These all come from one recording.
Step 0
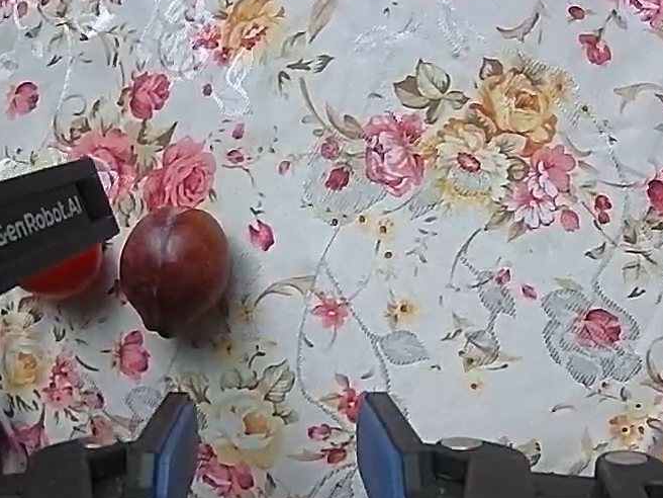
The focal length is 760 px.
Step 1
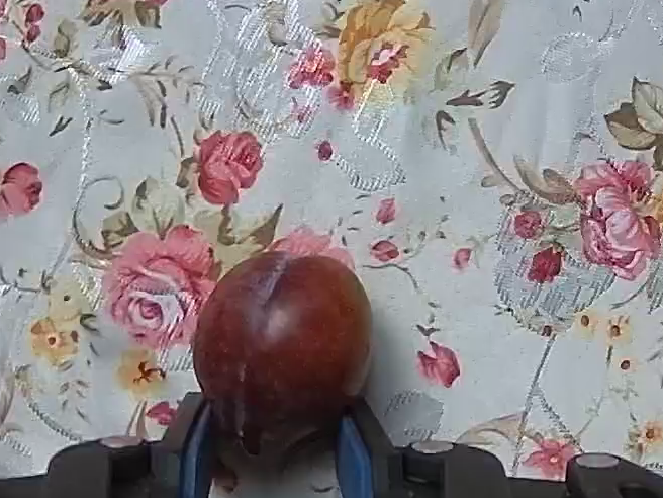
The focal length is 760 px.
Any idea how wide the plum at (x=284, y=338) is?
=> around 3.2 centimetres
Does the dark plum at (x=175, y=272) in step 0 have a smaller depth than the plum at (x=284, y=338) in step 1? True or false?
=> false
